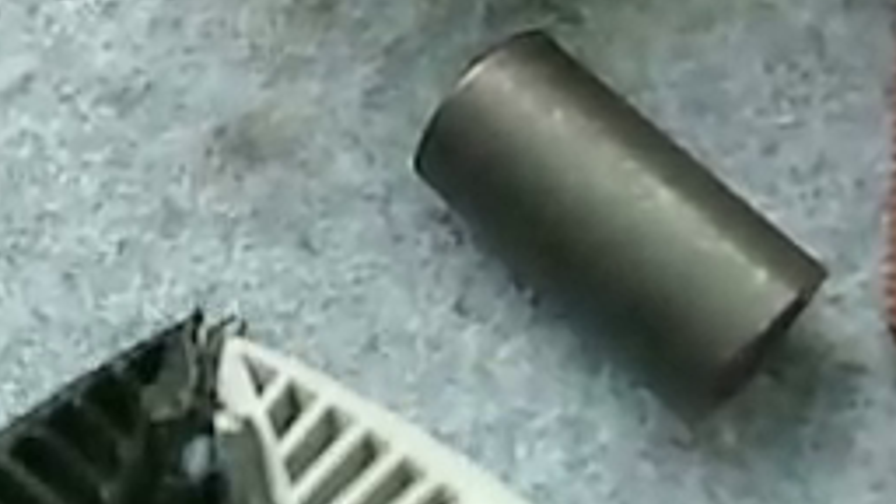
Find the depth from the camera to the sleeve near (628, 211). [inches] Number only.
5.3

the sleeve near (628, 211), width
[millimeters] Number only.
17

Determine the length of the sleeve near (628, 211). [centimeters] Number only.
3.5

